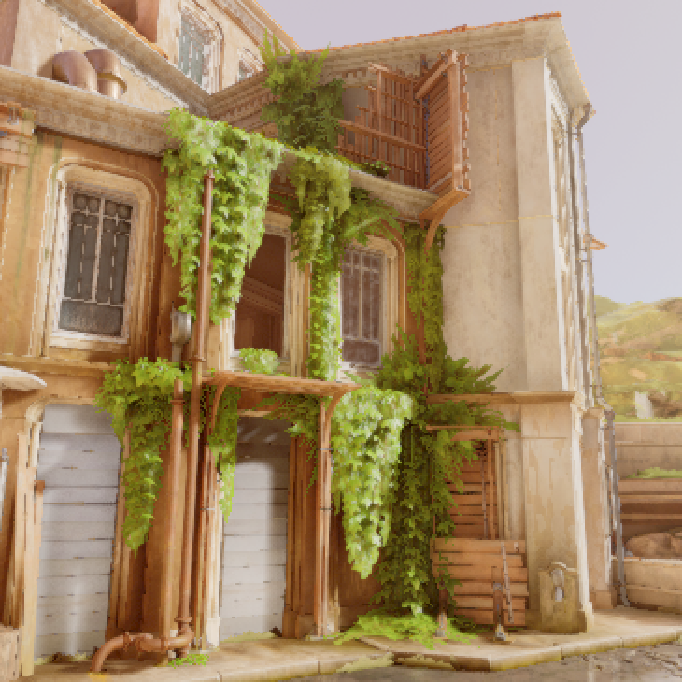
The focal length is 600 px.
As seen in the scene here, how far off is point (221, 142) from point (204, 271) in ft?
8.12

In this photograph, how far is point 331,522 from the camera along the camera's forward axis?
1116 cm

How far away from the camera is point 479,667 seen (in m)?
8.75

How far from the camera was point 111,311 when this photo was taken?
1069 cm

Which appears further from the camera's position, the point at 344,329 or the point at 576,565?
the point at 344,329

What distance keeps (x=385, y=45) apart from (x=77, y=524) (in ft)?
39.7

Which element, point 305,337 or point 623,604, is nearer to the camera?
point 305,337

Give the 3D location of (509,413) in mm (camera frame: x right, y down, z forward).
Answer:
(3453, 1507, 11993)

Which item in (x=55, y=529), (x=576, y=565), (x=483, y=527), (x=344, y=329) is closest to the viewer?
(x=55, y=529)

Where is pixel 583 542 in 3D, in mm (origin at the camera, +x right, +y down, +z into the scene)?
(4792, 3980, 11307)

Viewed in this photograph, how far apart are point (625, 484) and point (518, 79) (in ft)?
34.4

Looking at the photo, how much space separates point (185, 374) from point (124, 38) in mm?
9064

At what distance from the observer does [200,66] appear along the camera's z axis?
17748mm

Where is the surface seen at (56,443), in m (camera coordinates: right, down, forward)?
(-4.48, 1.65, 9.60)

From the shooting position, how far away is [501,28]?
13799 millimetres

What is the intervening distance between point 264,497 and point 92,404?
11.0 ft

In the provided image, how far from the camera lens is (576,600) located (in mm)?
10471

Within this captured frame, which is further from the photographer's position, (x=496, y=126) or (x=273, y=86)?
(x=273, y=86)

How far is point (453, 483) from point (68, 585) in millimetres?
7290

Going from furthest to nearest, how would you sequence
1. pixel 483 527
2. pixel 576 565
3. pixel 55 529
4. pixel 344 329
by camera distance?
pixel 344 329
pixel 483 527
pixel 576 565
pixel 55 529

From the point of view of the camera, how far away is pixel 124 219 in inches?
438

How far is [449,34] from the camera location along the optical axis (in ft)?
46.1

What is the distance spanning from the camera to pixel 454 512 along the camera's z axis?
39.1 ft
